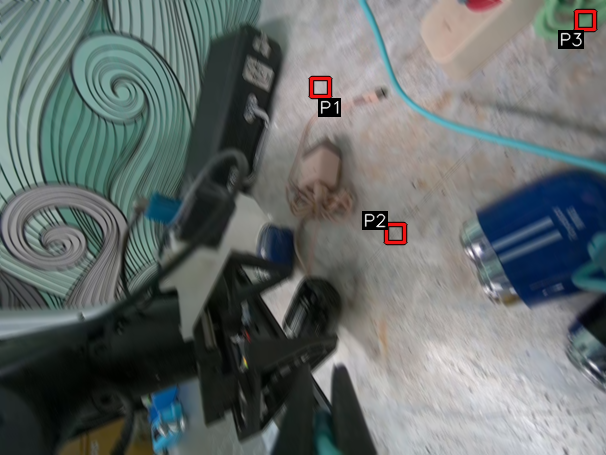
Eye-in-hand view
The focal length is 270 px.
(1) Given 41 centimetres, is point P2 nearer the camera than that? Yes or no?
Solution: Yes.
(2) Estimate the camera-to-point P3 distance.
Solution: Looks like 13.4 centimetres.
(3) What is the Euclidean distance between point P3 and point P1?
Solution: Best guess: 24.7 centimetres.
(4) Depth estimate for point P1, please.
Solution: Roughly 33.7 centimetres.
